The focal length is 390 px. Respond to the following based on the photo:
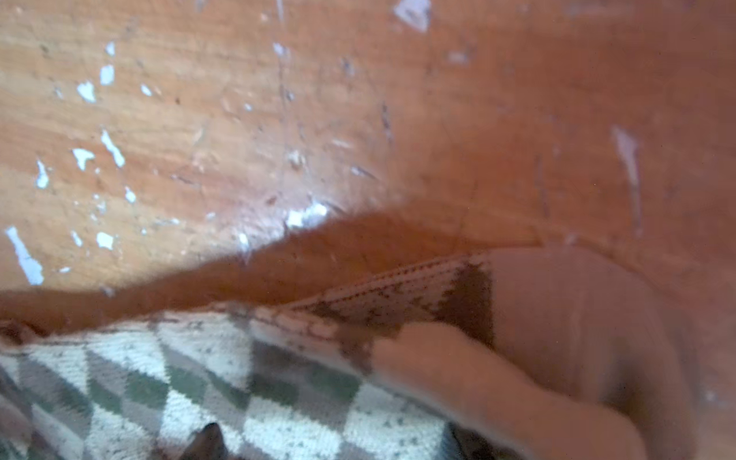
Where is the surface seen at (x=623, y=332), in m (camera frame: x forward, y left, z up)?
(0.080, -0.049, -0.018)

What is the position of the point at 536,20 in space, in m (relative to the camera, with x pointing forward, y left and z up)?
(0.065, -0.027, 0.032)

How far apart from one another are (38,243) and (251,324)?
0.254 ft

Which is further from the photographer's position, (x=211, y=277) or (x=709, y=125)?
(x=211, y=277)

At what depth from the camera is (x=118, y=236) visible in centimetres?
10.4

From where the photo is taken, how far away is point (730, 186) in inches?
2.69

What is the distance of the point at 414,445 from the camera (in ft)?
0.32

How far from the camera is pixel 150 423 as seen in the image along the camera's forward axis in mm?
122

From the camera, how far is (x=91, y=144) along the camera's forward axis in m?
0.09

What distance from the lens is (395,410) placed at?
0.313 feet

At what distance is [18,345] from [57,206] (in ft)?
0.19

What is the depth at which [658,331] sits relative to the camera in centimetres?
7.9

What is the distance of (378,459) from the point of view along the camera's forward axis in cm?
10.2

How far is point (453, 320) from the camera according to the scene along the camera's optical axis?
0.09 metres

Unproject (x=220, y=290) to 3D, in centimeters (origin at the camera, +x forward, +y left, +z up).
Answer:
(10.2, 4.0, -1.5)

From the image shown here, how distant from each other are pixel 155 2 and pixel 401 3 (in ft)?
0.17

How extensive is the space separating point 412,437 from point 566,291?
1.92 inches

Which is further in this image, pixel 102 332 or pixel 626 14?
pixel 102 332

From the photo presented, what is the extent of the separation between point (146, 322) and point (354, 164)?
7.9cm

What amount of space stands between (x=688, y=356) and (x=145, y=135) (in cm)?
12.4

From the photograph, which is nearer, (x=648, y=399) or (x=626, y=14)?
(x=626, y=14)

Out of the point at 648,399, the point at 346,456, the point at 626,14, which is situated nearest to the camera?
the point at 626,14

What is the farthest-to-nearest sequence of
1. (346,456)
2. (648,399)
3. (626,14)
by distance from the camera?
(346,456) > (648,399) > (626,14)
